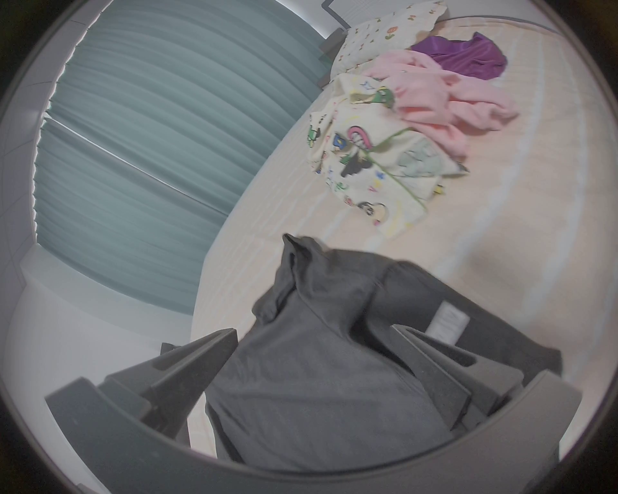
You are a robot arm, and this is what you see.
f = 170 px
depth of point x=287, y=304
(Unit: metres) About 0.23 m
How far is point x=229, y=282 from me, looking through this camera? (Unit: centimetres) About 49 cm
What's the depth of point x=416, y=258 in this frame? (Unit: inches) About 6 in
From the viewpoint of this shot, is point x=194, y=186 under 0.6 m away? Nope
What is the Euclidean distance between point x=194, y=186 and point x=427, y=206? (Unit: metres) About 1.54 m
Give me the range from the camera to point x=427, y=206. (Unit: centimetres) About 15 cm
